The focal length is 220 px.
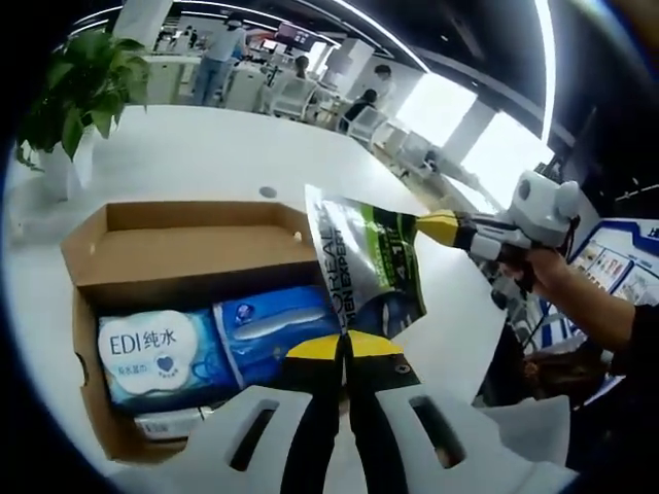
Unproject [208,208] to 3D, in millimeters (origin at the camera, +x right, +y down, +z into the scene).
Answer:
(-196, -45, 284)

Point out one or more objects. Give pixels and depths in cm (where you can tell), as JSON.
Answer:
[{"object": "darker blue pack", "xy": [274, 324], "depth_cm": 20.2}, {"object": "open cardboard shoe box", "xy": [185, 252], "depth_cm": 20.9}, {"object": "potted plant", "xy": [82, 93]}, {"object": "pale blue wipes pack", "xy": [153, 355]}]

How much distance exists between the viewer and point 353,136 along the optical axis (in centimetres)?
295.5

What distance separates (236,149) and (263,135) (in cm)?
17.6

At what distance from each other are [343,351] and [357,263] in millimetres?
58

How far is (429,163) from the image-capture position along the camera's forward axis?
3678mm

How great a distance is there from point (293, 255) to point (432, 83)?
6.065m

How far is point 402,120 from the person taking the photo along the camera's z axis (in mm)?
4936

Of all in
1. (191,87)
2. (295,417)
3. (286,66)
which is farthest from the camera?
(286,66)

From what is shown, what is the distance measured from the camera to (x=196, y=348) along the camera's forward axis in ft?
0.471

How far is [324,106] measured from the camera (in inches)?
138.63

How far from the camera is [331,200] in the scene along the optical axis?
144 mm

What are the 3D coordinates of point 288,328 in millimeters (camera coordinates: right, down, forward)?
(-51, 93, 207)

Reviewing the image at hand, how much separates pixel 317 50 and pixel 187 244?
5.538 m

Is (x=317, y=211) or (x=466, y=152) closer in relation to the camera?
(x=317, y=211)

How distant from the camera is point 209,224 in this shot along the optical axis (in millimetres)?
295

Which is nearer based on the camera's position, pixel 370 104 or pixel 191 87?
pixel 191 87

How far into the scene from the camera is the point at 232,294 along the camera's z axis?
20.6cm
